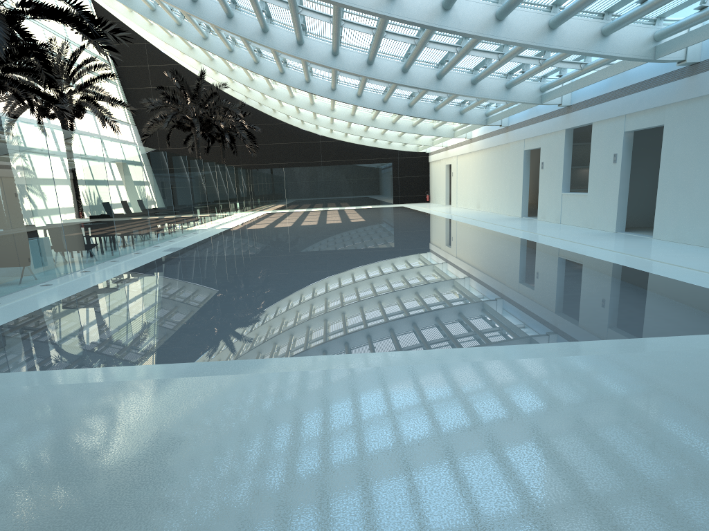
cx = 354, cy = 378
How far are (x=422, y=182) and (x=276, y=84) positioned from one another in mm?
15845

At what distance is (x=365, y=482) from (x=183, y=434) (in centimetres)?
129

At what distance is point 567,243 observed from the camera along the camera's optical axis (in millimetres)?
12999

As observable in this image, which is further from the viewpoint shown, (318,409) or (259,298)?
(259,298)

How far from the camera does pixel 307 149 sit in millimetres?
39995

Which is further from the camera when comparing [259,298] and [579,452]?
[259,298]

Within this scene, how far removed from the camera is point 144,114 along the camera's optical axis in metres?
39.0

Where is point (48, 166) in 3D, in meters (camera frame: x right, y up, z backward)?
(-5.53, 3.81, -10.89)

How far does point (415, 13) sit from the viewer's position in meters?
10.5

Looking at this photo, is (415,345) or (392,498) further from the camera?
(415,345)

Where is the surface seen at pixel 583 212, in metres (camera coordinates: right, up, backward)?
(6.20, 4.48, -16.35)

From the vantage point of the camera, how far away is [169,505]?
279 cm

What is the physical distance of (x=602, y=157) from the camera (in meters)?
15.0

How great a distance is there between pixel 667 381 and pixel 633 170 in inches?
516

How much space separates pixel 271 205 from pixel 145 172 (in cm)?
2379

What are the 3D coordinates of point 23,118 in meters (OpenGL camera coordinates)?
(-13.19, 10.35, -24.08)

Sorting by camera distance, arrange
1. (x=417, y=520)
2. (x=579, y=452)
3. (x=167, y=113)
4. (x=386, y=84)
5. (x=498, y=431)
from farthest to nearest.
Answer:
(x=167, y=113) → (x=386, y=84) → (x=498, y=431) → (x=579, y=452) → (x=417, y=520)

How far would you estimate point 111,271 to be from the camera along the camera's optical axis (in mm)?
11896

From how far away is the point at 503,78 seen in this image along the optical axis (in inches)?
647

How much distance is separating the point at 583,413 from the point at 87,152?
12501 millimetres

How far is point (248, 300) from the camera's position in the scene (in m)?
8.15

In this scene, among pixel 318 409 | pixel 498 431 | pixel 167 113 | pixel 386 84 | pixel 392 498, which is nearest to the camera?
pixel 392 498

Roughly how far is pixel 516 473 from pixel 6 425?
10.4ft
